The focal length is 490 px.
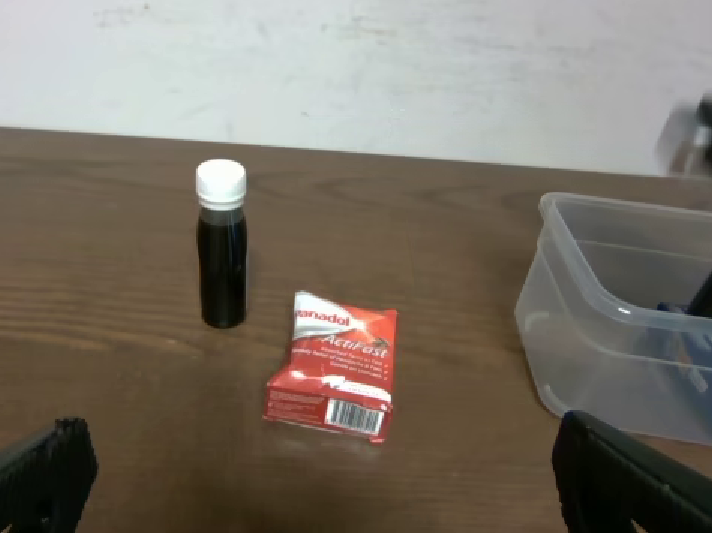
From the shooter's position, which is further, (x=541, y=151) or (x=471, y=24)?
(x=541, y=151)

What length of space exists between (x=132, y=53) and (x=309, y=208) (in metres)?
0.251

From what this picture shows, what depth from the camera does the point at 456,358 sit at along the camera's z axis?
34.7cm

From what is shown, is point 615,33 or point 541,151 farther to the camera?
point 541,151

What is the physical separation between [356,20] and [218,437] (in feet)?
1.404

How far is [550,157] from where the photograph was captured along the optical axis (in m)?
0.622

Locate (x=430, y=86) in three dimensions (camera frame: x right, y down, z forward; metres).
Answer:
(0.082, -0.201, 0.550)

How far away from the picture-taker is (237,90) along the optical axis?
1.717ft

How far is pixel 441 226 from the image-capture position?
0.488 metres

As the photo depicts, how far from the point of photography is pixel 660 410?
0.296 meters

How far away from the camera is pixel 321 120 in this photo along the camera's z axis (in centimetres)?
55.6

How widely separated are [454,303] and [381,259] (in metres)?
0.073

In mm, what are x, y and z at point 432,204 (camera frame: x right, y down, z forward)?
(79, -65, 522)

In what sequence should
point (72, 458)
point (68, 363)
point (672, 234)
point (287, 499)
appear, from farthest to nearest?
point (672, 234) > point (68, 363) > point (287, 499) > point (72, 458)

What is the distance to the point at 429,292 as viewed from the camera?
40.1 cm

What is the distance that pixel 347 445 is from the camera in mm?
277

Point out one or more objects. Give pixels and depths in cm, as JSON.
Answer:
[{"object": "white cap", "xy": [221, 183], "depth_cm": 28.0}, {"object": "table", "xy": [317, 476], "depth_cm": 25.8}, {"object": "red packet", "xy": [333, 382], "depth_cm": 26.7}]

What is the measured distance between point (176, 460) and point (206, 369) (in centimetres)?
6.4
